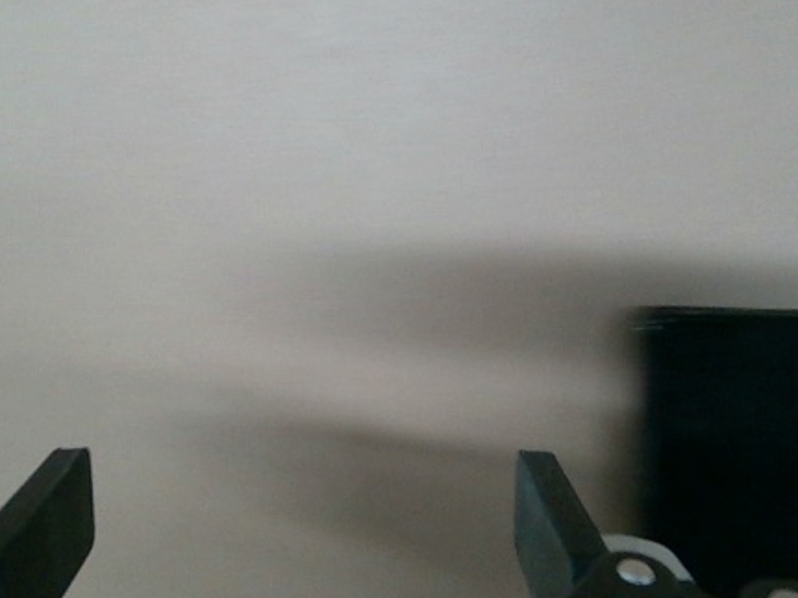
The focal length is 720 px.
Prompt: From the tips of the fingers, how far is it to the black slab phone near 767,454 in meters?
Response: 0.120 m

